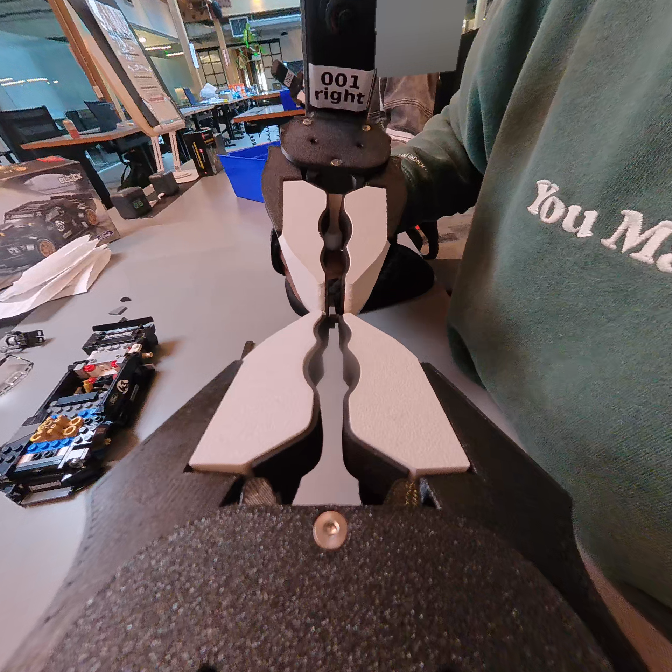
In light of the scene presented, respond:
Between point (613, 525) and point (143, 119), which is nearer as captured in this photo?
point (613, 525)

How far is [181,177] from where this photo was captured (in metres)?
1.048

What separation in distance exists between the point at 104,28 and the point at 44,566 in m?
1.289

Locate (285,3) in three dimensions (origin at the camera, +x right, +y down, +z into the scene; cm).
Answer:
(-88.4, -581.8, 493.0)

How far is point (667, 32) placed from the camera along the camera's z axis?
0.104 metres

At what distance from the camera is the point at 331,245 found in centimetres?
20.8

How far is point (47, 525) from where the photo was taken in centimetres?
19.0

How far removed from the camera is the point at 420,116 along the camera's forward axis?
0.905 metres

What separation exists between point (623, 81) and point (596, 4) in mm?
47

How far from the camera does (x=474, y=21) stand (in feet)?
10.551

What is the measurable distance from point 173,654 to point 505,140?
27.1 cm

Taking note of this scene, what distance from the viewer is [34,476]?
19.9 centimetres

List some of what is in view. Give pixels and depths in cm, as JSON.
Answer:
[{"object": "half-built black lego car", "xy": [72, 411], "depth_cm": 23.0}]

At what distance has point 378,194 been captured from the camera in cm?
17.6

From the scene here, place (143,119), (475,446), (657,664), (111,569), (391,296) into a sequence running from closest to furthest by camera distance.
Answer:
(111,569) < (475,446) < (657,664) < (391,296) < (143,119)

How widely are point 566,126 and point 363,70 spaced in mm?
113

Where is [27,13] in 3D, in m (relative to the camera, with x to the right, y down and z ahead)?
(-4.425, -4.631, 4.048)

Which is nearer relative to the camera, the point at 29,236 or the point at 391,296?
the point at 391,296
